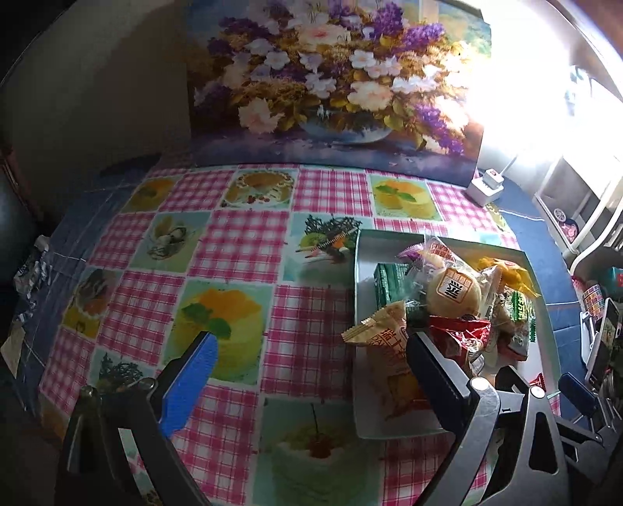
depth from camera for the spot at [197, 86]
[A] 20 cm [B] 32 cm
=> [B] 32 cm
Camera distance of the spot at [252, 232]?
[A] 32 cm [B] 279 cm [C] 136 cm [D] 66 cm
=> [A] 32 cm
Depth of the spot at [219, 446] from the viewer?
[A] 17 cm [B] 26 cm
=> [A] 17 cm
